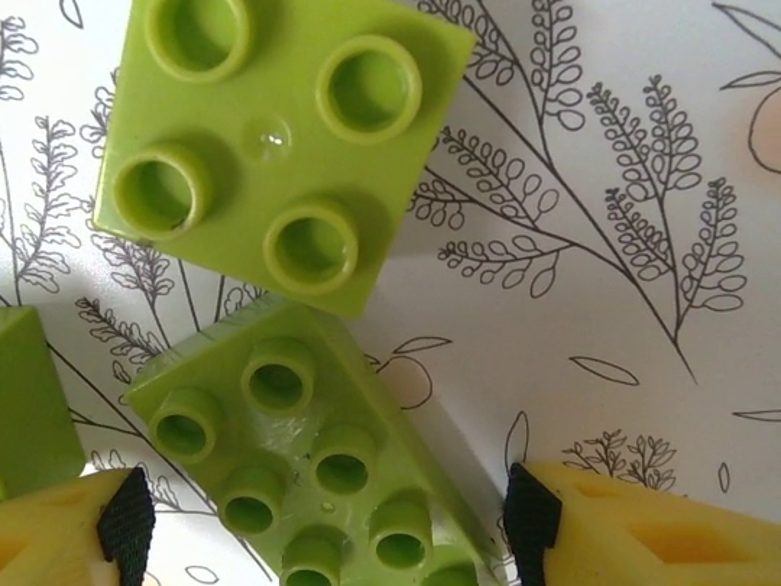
Straight-line distance from the fingertips of the gripper to the long lime brick at (318, 488): greater than 1 inch?
no
is the square lime brick at (282, 119) down or up from the long lime brick at (318, 488) in the frame
up
Against the square lime brick at (282, 119) as a reference, what is the depth of the long lime brick at (318, 488) relative to the camera? Answer farther or closer.
farther
